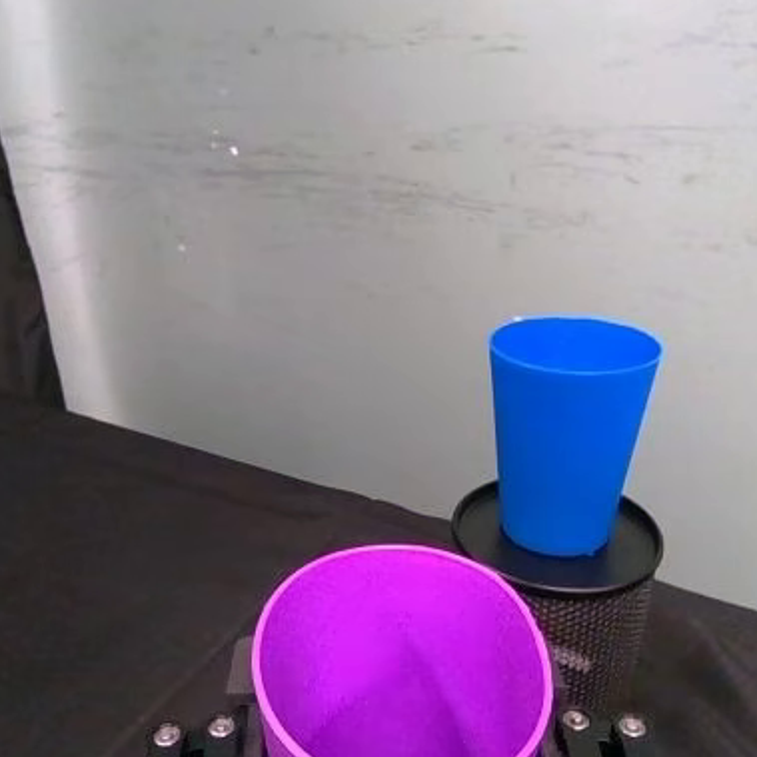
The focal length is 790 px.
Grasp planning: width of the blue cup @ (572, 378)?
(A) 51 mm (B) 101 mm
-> (A)
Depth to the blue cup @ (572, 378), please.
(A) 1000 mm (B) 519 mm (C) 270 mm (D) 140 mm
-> (C)
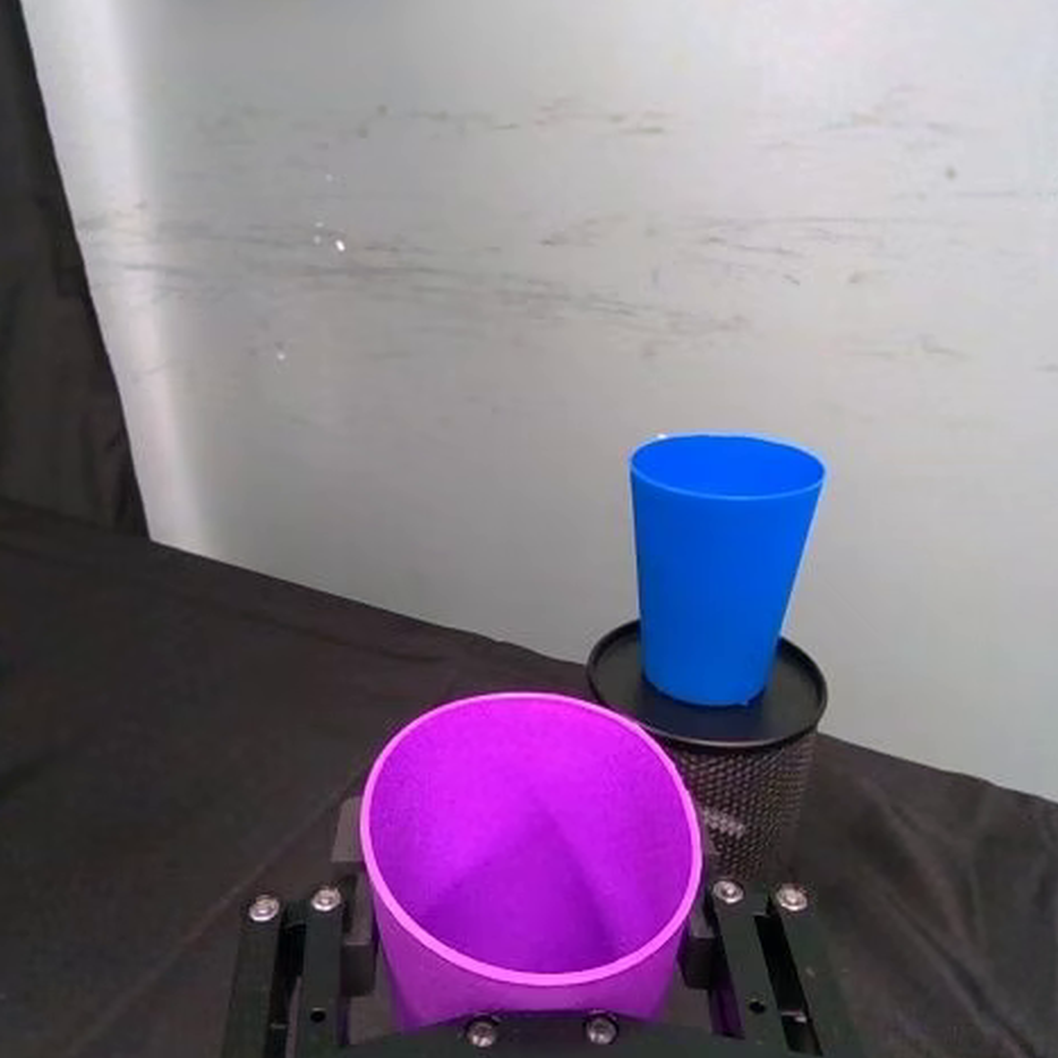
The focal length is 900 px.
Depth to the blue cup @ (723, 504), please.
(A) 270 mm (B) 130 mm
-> (A)
